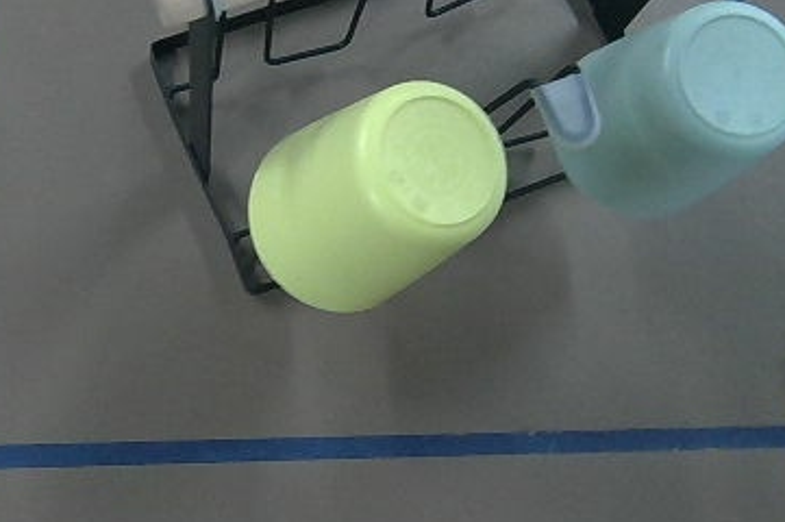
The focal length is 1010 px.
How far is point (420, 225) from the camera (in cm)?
32.1
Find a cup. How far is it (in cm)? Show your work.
Position in the image: (368, 196)
Endpoints: (336, 111), (419, 277)
Apparent size = sqrt((419 - 336)^2 + (277 - 111)^2) = 186 px
Actual size: about 6.3 cm
Distance from the camera = focal length * actual size / apparent size = 1010 * 6.3 / 186 = 34.2 cm
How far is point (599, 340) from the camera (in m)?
0.482
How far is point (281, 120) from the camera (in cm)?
49.6
